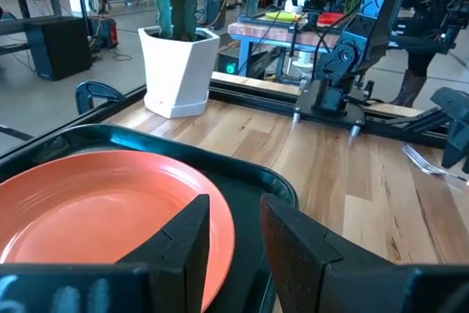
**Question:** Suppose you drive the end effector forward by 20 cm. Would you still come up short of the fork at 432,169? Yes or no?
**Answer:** Yes.

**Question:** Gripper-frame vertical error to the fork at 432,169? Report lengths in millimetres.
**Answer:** Down by 103 mm.

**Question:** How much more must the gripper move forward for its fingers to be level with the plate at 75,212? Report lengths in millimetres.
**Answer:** 168 mm.

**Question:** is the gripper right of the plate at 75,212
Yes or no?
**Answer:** Yes.

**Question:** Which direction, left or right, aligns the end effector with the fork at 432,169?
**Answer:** Right.

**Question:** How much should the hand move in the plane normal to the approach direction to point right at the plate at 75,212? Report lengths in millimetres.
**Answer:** Left by 160 mm and down by 102 mm.

